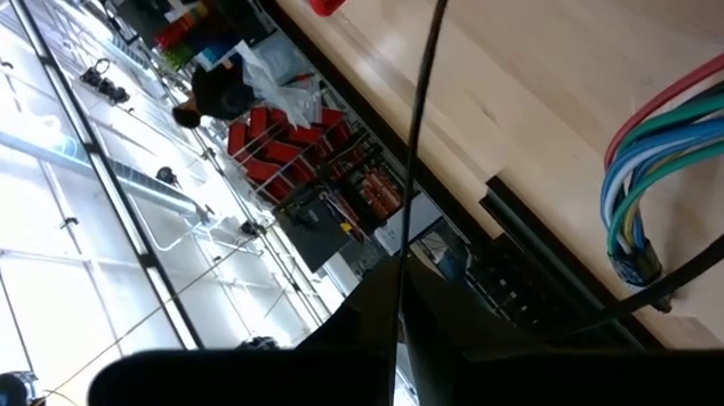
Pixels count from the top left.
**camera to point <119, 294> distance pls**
3.14 m

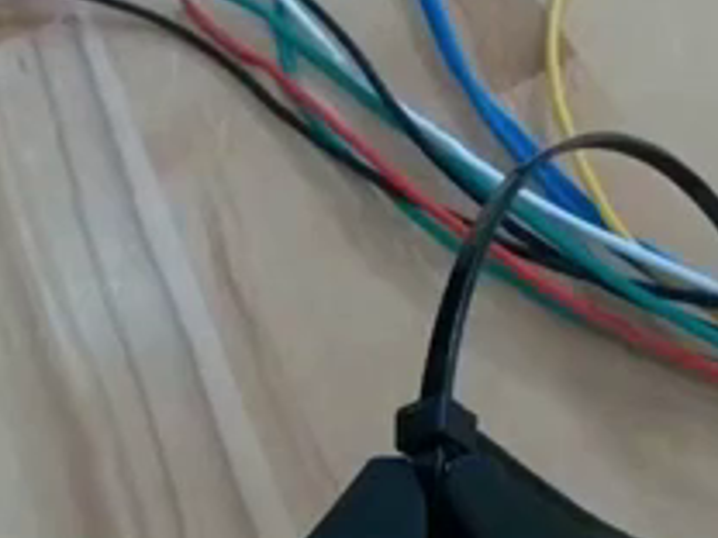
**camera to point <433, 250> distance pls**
0.22 m

